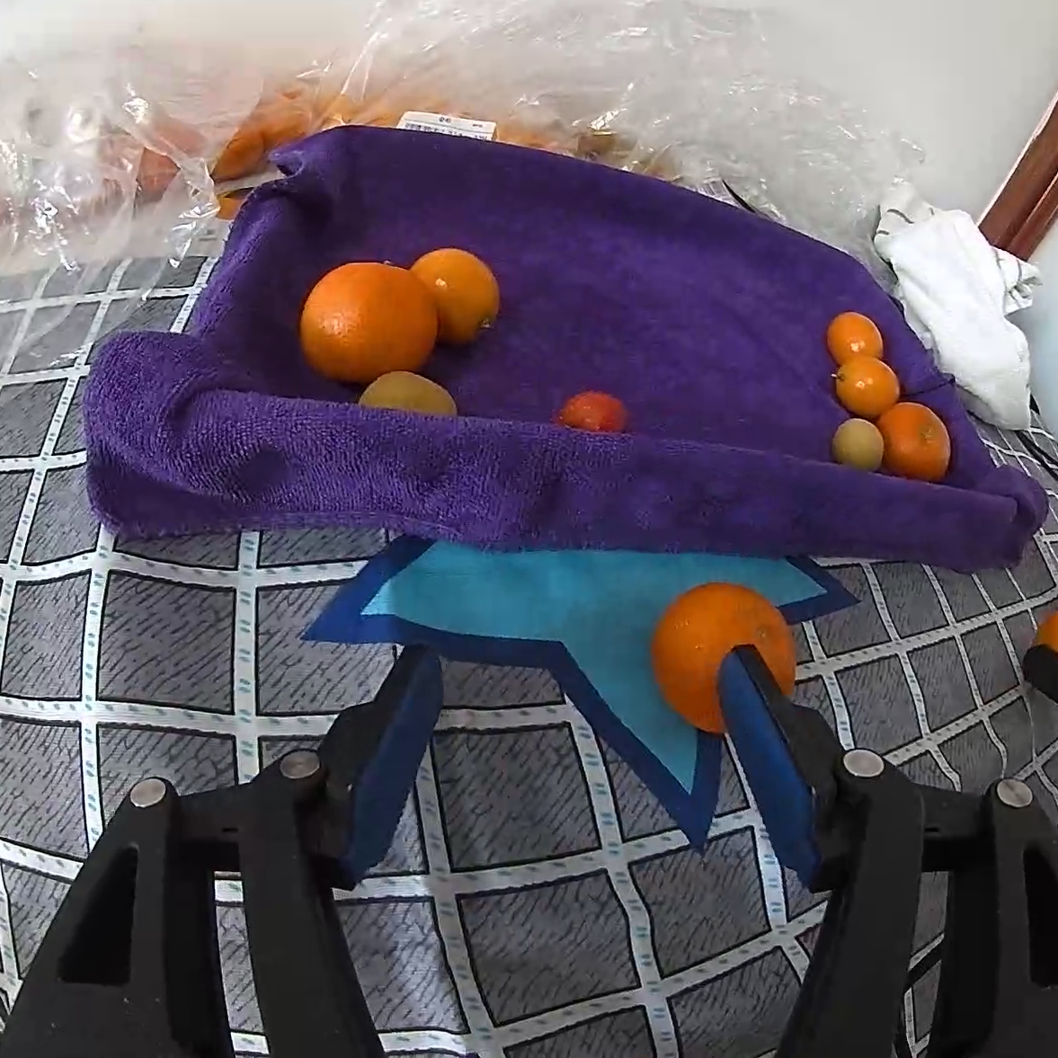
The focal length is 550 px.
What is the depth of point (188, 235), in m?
0.145
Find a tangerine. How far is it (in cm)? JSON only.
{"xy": [462, 285], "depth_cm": 16.9}
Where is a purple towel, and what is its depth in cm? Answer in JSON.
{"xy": [662, 297], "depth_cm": 25.0}
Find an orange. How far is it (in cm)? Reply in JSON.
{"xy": [716, 617], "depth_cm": 13.0}
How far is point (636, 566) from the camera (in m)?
0.163
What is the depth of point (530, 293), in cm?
21.9
